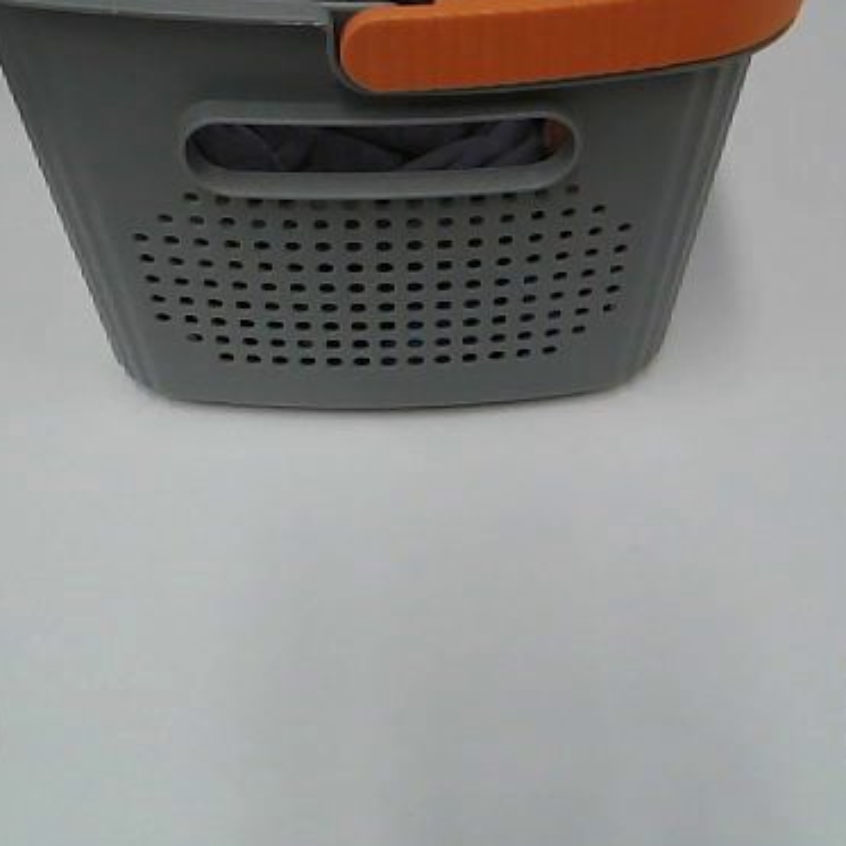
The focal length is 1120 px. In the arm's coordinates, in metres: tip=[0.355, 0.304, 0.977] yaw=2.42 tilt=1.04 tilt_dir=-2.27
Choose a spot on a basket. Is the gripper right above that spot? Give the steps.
Basket: pixel (384, 307)
Spot straight below the gripper: below the image
Gap right in the image ≈ -0.017 m
Gap up in the image ≈ 0.217 m
Image right, in the arm's axes = (cos(yaw), sin(yaw)) = (cos(2.42), sin(2.42)) = (-0.751, 0.661)
Image up, in the arm's axes = (-sin(yaw), cos(yaw)) = (-0.661, -0.751)
Move = gap right · image right + gap up · image up = -0.017 · (-0.751, 0.661) + 0.217 · (-0.661, -0.751) = (-0.131, -0.174) m
Goal = tip + move = (0.355, 0.304) + (-0.131, -0.174) = (0.224, 0.130) m
Length of the move = √((-0.131)² + (-0.174)²) = 0.218 m
Lined up (within 0.02 m)? 0.218 ≥ 0.02, so no
